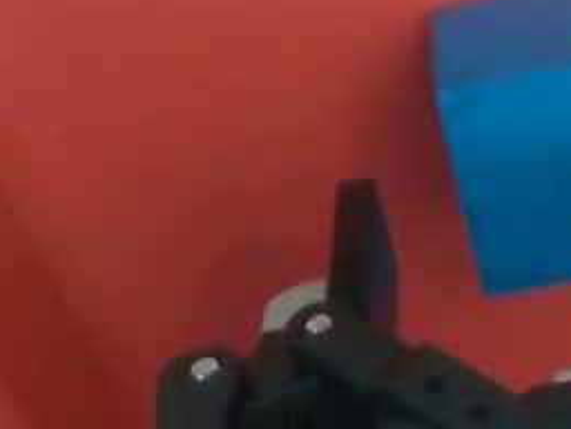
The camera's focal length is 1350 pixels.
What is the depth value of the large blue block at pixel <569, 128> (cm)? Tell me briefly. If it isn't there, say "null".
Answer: 26.0 cm or so.
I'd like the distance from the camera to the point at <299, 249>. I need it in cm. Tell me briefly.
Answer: Depth: 34.1 cm.
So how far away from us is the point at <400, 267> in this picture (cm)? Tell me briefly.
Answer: 34.1 cm.
